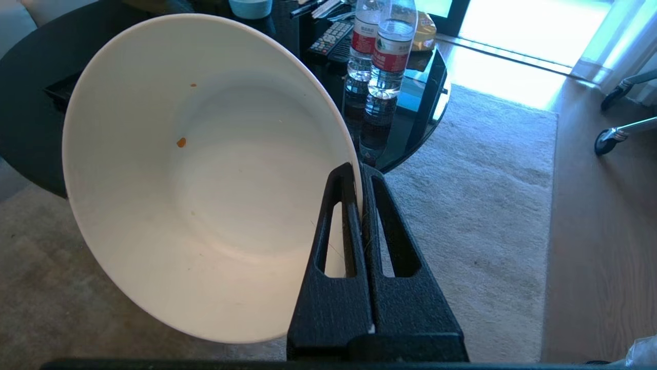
How far into the scene is the spot at pixel (503, 118), counting from the camera? No need to be exact. Say it as you would aloud.
Answer:
one hundred forty centimetres
Report the depth value at the spot at pixel (424, 201). No need to be exact. Say it as you would aloud.
Answer:
one hundred nine centimetres
Which one is deeper in the image, the spot at pixel (402, 131) or the spot at pixel (27, 324)?
Answer:
the spot at pixel (27, 324)
Camera-to-spot at pixel (567, 330) range? No need to be exact. Say it as you would aloud.
Answer:
eighty-three centimetres
